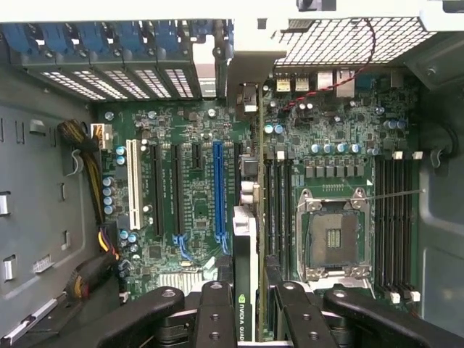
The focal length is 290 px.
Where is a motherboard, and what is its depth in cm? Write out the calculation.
Pixel: (341, 155)
Edges: (104, 188), (414, 188)
Size in the image = 414 - 104 = 310 px
Actual size ≈ 31.2 cm
Depth = focal length × actual size / size in the image = 290 × 31.2 / 310 = 29.2 cm
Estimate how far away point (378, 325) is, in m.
0.085
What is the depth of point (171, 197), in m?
0.284
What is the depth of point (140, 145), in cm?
27.8
